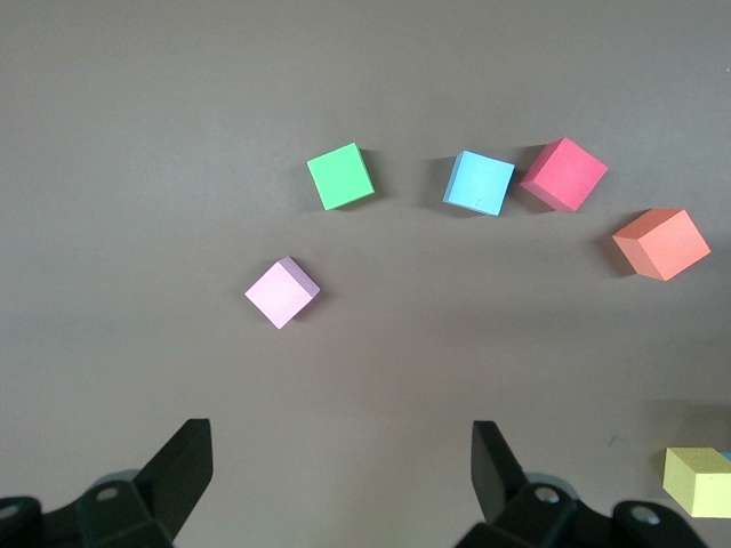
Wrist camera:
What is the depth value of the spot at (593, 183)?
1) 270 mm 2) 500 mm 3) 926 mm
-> 2
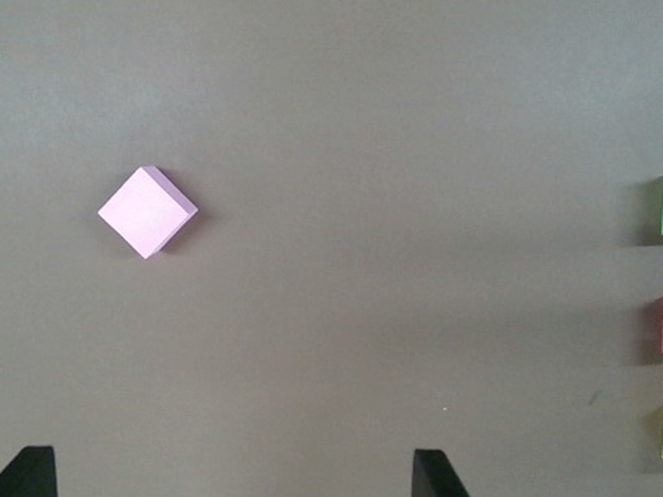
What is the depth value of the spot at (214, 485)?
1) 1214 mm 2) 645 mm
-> 2
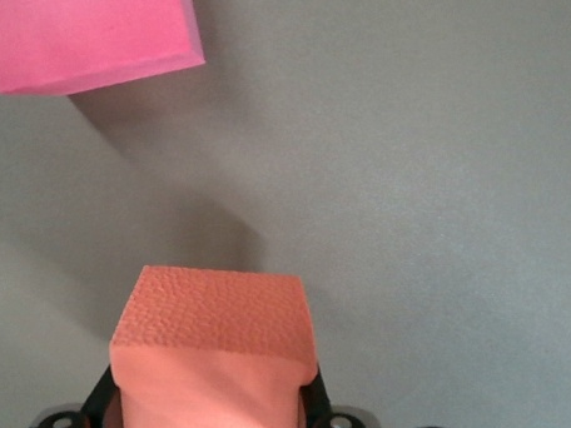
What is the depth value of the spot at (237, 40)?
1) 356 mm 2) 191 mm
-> 2
